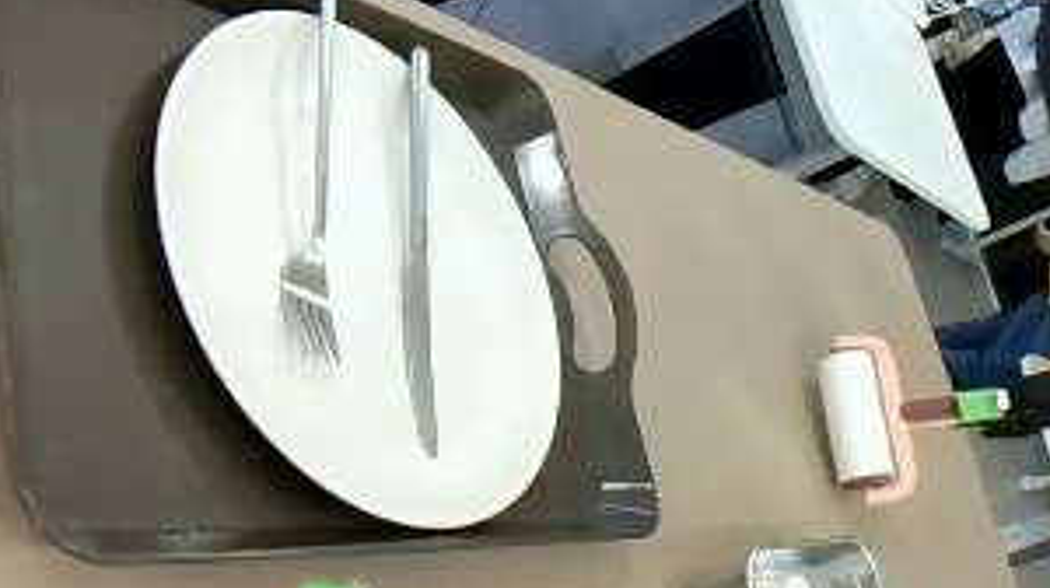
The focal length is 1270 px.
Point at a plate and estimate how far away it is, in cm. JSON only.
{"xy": [239, 99], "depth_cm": 52.9}
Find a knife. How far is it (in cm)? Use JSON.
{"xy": [418, 61], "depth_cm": 64.1}
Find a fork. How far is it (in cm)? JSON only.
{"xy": [309, 316], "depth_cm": 52.7}
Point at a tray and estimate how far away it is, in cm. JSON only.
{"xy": [138, 463], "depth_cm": 43.4}
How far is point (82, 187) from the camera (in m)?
0.457
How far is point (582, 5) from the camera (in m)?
2.779
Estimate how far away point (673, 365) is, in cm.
81.5
